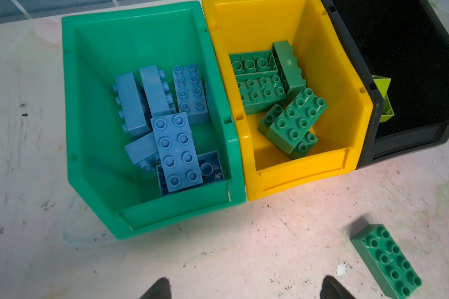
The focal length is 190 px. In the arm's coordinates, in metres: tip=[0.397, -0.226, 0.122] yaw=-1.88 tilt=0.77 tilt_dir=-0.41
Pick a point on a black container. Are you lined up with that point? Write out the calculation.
Black container: at (398, 44)
Going straight down, the gripper lands at: (232, 261)
Error right in the picture ≈ 0.202 m
Error up in the picture ≈ 0.236 m
Picture right, in the arm's axes = (cos(yaw), sin(yaw)) = (cos(-1.88), sin(-1.88)) = (-0.304, -0.953)
Picture up, in the arm's axes = (-sin(yaw), cos(yaw)) = (0.953, -0.304)
Move = error right × picture right + error up × picture up = 0.202 × (-0.304, -0.953) + 0.236 × (0.953, -0.304) = (0.163, -0.264) m
New position = tip + move = (0.397, -0.226) + (0.163, -0.264) = (0.560, -0.490) m
Distance to move = √(0.163² + (-0.264)²) = 0.310 m
Lined up (within 0.02 m)? 0.310 ≥ 0.02, so no
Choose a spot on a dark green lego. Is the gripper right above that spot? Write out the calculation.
Dark green lego: at (398, 280)
Going straight down, the gripper lands at: (232, 261)
Error right in the picture ≈ 0.167 m
Error up in the picture ≈ -0.018 m
Picture right, in the arm's axes = (cos(yaw), sin(yaw)) = (cos(-1.88), sin(-1.88)) = (-0.304, -0.953)
Picture up, in the arm's axes = (-sin(yaw), cos(yaw)) = (0.953, -0.304)
Move = error right × picture right + error up × picture up = 0.167 × (-0.304, -0.953) + (-0.018) × (0.953, -0.304) = (-0.068, -0.154) m
New position = tip + move = (0.397, -0.226) + (-0.068, -0.154) = (0.329, -0.380) m
Distance to move = √((-0.068)² + (-0.154)²) = 0.168 m
Lined up (within 0.02 m)? 0.168 ≥ 0.02, so no
